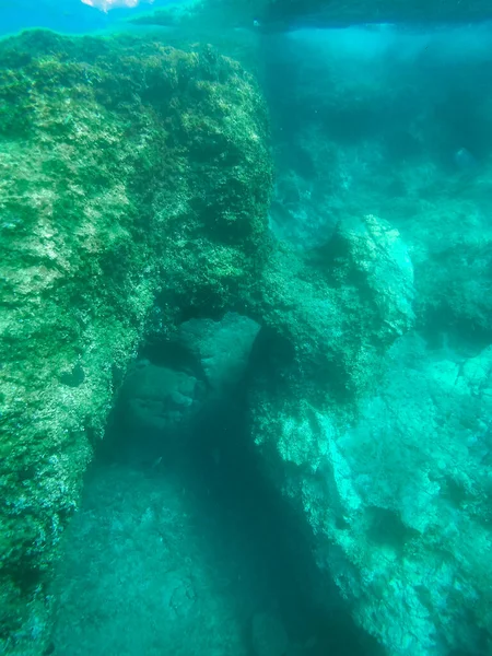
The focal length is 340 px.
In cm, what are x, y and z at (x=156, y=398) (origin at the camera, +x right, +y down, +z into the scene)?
(-140, 111, 536)

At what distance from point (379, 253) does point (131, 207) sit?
152 inches

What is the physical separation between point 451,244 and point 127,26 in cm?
1605

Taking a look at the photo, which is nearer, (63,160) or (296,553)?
(63,160)

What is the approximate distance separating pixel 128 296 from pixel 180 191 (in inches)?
51.0

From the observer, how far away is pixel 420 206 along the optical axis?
7.20 m

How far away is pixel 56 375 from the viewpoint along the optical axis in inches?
102

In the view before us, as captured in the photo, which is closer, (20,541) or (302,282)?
(20,541)

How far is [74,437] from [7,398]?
27.6 inches

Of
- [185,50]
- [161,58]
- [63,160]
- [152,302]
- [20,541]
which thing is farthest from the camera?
[185,50]

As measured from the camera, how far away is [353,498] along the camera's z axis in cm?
443

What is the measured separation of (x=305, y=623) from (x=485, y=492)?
3210mm

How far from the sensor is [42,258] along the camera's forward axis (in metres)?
2.47

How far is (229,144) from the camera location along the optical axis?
366 centimetres

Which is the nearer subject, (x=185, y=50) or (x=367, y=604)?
(x=367, y=604)

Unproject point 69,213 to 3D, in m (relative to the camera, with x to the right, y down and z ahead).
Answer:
(-1.40, -0.91, 2.70)

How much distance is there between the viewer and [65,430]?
2605mm

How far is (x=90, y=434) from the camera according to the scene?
9.82 ft

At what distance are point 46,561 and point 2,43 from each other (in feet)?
30.9

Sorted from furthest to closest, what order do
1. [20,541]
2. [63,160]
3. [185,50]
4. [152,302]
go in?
[185,50] → [152,302] → [63,160] → [20,541]

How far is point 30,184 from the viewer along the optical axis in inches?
102

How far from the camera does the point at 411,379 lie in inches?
212

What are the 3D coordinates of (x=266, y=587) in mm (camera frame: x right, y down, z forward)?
(320, 4103, 5379)
